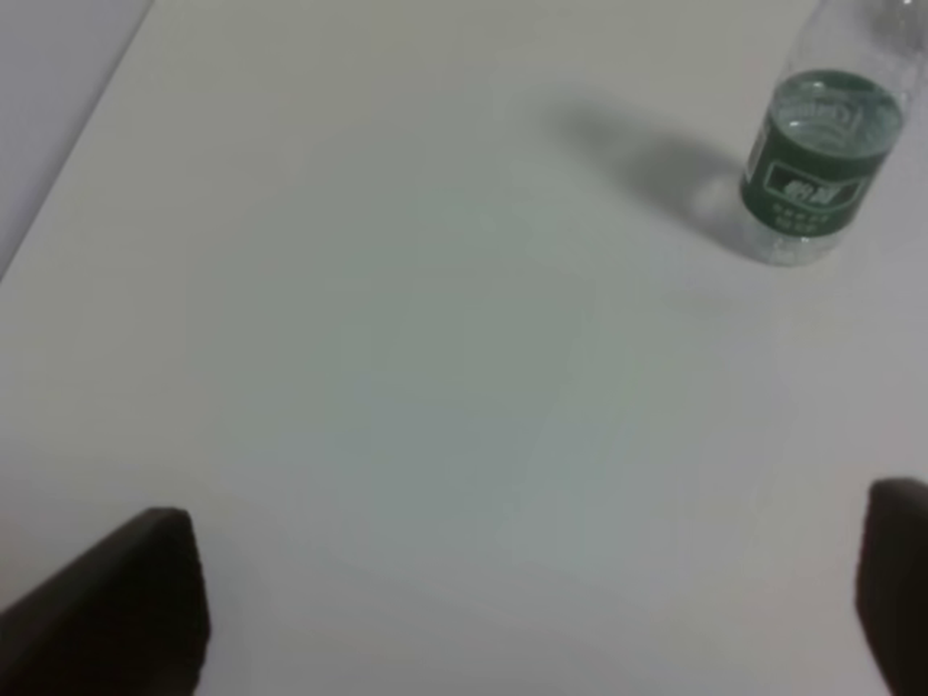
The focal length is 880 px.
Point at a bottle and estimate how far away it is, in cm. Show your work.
Pixel: (846, 90)
Edge pixels: (770, 102), (892, 149)
Span in the image = √((892 − 770)² + (149 − 102)²) = 131 px
Real span ≈ 5.5 cm
Depth = focal length × real span ÷ span in the image = 880 × 5.5 ÷ 131 = 36.9 cm
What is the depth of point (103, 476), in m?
0.38
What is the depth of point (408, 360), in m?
0.41
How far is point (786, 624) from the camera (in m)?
0.33
